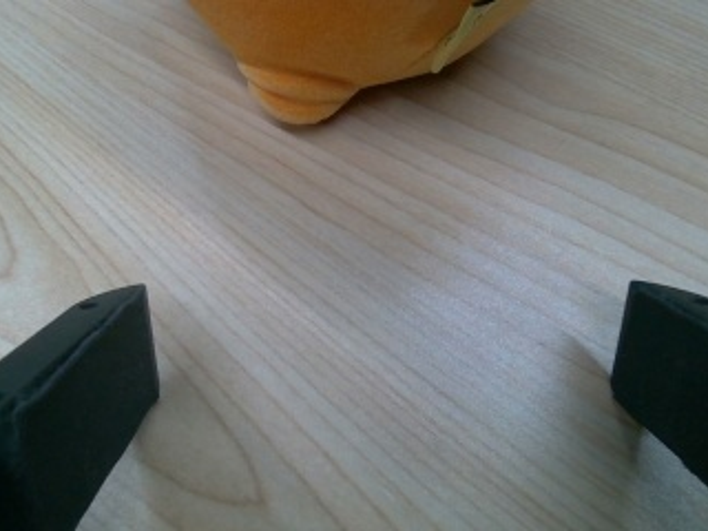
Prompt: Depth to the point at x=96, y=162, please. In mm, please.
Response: approximately 123 mm

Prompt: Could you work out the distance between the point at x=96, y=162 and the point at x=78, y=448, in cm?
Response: approximately 8.6 cm

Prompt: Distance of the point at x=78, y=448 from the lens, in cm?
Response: approximately 6.0 cm

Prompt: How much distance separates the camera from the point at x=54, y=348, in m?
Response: approximately 0.061 m

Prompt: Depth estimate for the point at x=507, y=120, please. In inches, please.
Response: approximately 5.2 in

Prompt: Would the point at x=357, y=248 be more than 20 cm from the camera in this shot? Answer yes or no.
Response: no

